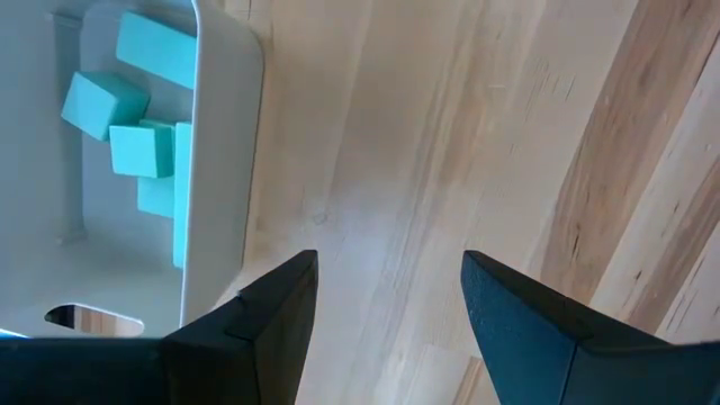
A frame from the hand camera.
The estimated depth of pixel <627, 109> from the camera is 19.2cm.
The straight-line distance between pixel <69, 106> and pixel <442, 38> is 21.7cm.
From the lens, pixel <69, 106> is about 21.0cm away.
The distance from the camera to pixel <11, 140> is 20.7cm.
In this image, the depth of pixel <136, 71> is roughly 22.7cm.
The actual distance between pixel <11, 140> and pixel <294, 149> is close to 16.0cm.
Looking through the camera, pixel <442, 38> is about 19.6cm away.
